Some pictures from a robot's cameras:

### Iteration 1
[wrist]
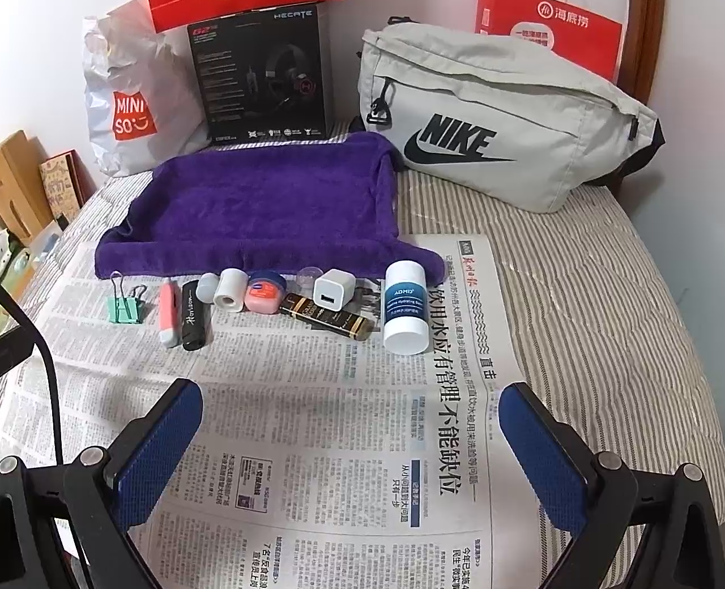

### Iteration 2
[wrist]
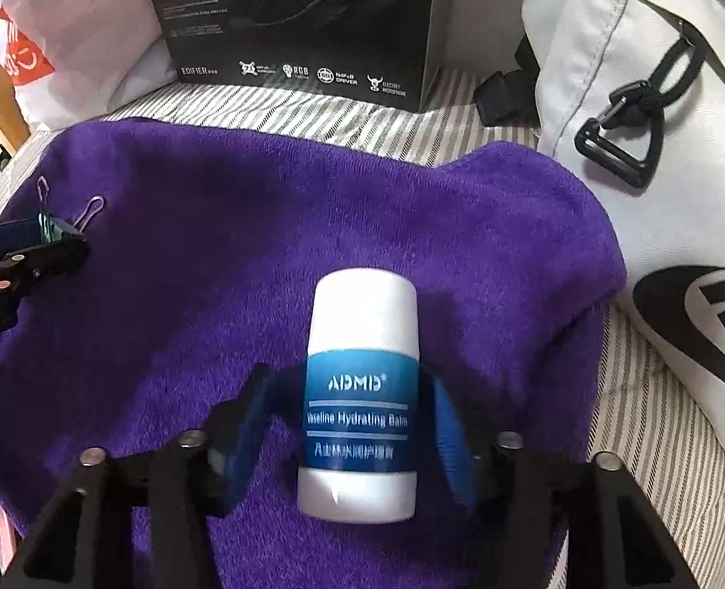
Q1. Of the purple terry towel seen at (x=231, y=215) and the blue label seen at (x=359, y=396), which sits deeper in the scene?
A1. The purple terry towel.

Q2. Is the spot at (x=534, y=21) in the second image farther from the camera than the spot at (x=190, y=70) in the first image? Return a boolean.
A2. False

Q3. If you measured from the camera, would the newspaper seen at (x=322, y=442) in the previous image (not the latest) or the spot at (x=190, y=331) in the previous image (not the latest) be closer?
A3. The newspaper seen at (x=322, y=442) in the previous image (not the latest).

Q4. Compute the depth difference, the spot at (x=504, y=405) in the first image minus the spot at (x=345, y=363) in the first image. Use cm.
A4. Approx. -17.4 centimeters.

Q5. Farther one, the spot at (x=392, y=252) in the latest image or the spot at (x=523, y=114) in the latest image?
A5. The spot at (x=523, y=114) in the latest image.

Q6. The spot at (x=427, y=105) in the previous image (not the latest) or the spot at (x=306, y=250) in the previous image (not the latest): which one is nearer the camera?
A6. The spot at (x=306, y=250) in the previous image (not the latest).

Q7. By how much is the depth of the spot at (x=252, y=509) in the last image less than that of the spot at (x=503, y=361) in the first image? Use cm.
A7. 16.7 centimeters.

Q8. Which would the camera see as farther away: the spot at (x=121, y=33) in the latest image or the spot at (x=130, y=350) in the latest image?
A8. The spot at (x=121, y=33) in the latest image.

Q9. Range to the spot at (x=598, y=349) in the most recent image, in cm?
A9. Approx. 10.0 centimeters.

